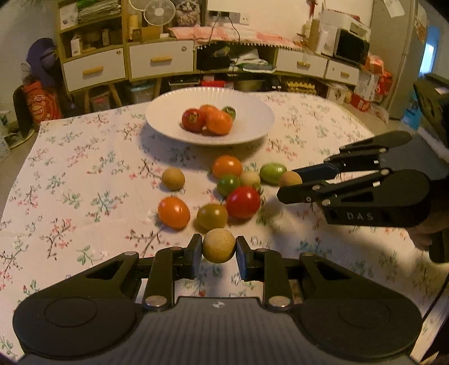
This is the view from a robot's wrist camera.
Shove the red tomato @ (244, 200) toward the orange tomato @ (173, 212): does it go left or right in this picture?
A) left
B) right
A)
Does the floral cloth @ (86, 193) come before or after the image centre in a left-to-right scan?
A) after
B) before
B)
